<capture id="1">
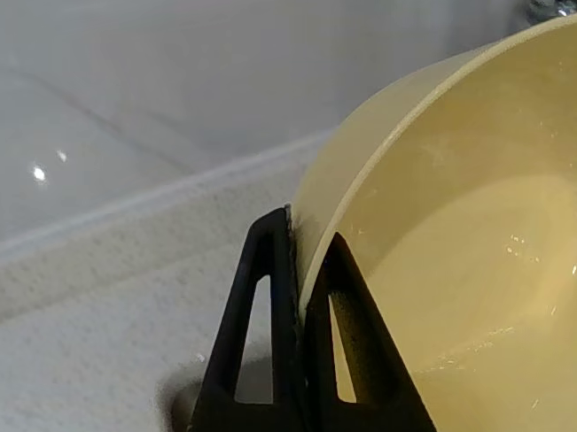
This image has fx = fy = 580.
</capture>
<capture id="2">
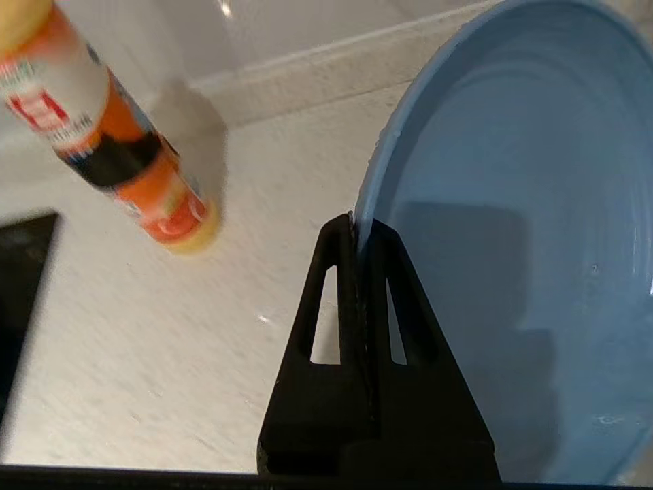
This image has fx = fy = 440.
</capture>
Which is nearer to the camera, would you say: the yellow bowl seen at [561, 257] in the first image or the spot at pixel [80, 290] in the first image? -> the yellow bowl seen at [561, 257] in the first image
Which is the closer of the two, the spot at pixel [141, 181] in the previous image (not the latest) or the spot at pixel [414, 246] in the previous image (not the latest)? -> the spot at pixel [414, 246] in the previous image (not the latest)
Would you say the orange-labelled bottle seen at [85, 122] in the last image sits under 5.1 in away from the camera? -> nope
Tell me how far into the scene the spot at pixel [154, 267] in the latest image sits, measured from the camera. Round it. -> 14 in
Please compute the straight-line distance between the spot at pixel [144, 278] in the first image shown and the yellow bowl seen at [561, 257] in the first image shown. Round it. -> 11 in
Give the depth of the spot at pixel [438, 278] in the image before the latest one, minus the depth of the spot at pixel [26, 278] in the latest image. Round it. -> -8 in
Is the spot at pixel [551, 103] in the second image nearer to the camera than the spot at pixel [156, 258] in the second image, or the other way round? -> the spot at pixel [551, 103] in the second image
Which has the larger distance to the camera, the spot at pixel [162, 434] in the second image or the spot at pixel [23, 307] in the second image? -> the spot at pixel [23, 307] in the second image
